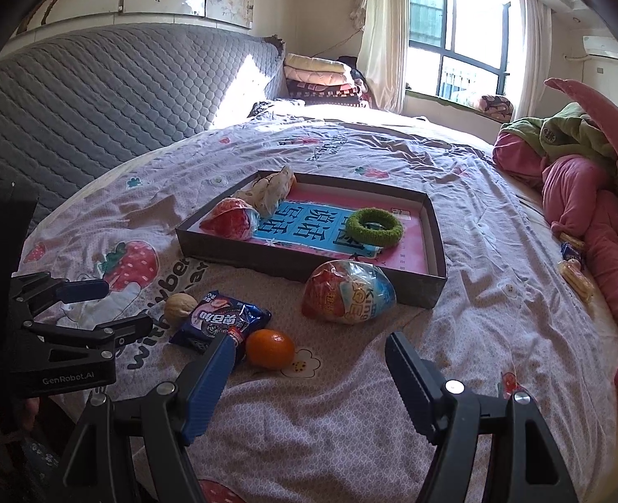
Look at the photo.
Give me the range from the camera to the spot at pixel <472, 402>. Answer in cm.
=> The camera is 5.9 cm from the spot at pixel <472, 402>.
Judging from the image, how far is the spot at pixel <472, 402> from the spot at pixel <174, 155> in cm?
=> I'd say 78.9 cm.
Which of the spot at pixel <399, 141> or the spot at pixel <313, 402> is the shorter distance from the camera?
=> The spot at pixel <313, 402> is the nearer one.
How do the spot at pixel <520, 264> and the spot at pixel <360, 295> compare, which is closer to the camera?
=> The spot at pixel <360, 295> is the nearer one.
